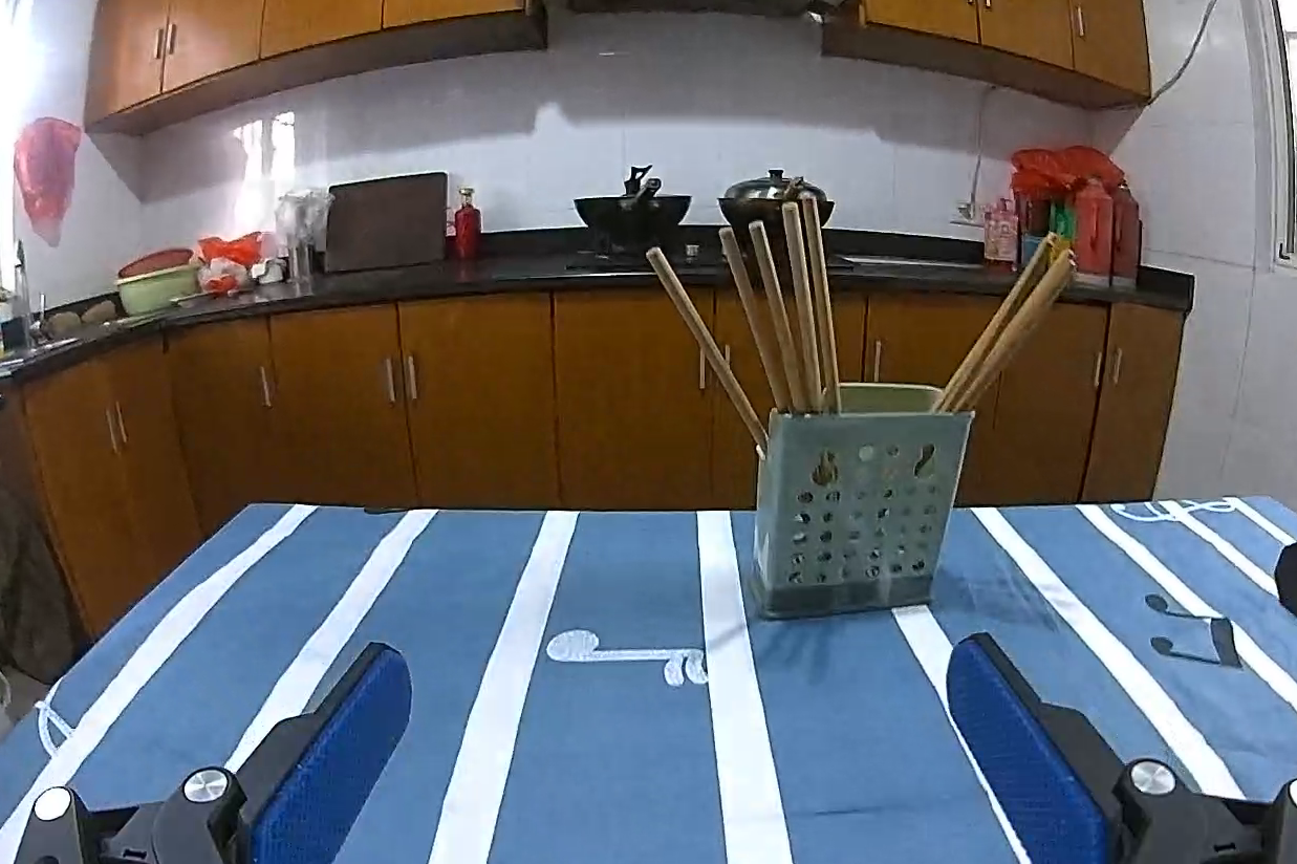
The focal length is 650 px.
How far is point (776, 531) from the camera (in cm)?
40.0
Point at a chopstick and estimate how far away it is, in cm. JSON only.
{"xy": [788, 211], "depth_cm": 28.2}
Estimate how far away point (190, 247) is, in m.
1.79
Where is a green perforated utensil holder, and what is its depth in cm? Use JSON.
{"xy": [852, 484], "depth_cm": 39.0}
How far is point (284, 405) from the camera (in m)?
1.47
